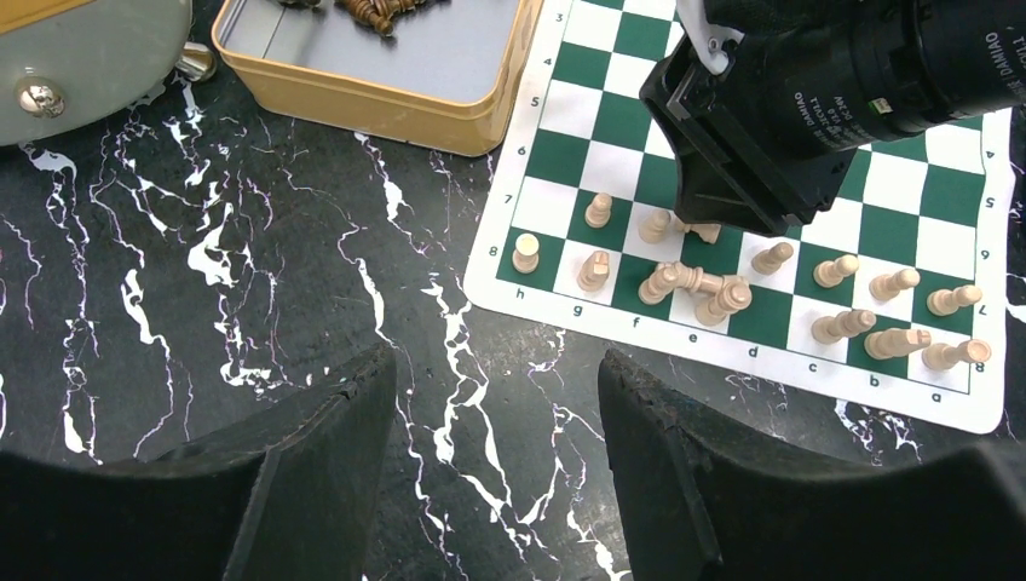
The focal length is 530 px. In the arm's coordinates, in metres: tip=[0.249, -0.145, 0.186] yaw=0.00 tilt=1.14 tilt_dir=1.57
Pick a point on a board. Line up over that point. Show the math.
Board: pixel (917, 217)
Spot straight below the gripper: (497, 399)
Gap right in the image ≈ 0.275 m
Gap up in the image ≈ 0.119 m
Image right, in the arm's axes = (cos(yaw), sin(yaw)) = (cos(0.00), sin(0.00)) = (1.000, 0.000)
Image up, in the arm's axes = (-sin(yaw), cos(yaw)) = (0.000, 1.000)
Move = gap right · image right + gap up · image up = 0.275 · (1.000, 0.000) + 0.119 · (0.000, 1.000) = (0.275, 0.119) m
New position = tip + move = (0.249, -0.145) + (0.275, 0.119) = (0.524, -0.026) m
Length of the move = √(0.275² + 0.119²) = 0.300 m
Already lined up (within 0.02 m)? 0.300 ≥ 0.02, so no
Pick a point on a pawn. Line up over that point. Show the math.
Pawn: pixel (831, 271)
Spot straight below the gripper: (497, 399)
Gap right in the image ≈ 0.204 m
Gap up in the image ≈ 0.077 m
Image right, in the arm's axes = (cos(yaw), sin(yaw)) = (cos(0.00), sin(0.00)) = (1.000, 0.000)
Image up, in the arm's axes = (-sin(yaw), cos(yaw)) = (0.000, 1.000)
Move = gap right · image right + gap up · image up = 0.204 · (1.000, 0.000) + 0.077 · (0.000, 1.000) = (0.204, 0.077) m
New position = tip + move = (0.249, -0.145) + (0.204, 0.077) = (0.453, -0.068) m
Length of the move = √(0.204² + 0.077²) = 0.218 m
Already lined up (within 0.02 m)? 0.218 ≥ 0.02, so no
